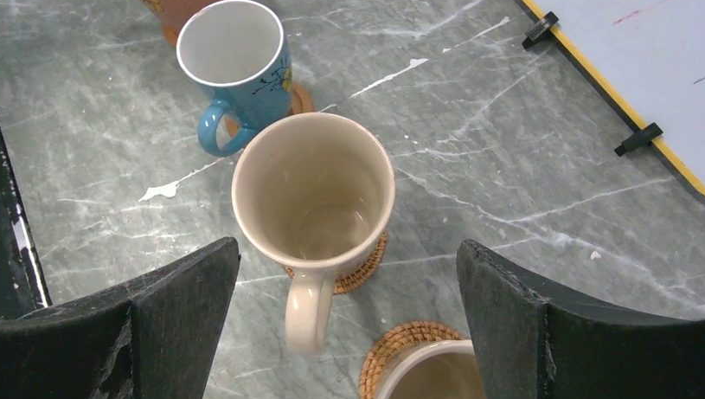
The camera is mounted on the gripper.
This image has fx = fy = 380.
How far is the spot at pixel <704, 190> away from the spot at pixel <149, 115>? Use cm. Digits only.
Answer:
54.2
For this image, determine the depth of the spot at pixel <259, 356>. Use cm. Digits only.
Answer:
31.9
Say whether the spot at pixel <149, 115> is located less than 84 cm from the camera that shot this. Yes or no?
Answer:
Yes.
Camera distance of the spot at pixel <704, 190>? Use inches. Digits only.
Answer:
12.9
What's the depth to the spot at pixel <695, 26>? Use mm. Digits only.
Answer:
313
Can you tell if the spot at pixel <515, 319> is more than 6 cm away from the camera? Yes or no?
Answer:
Yes.
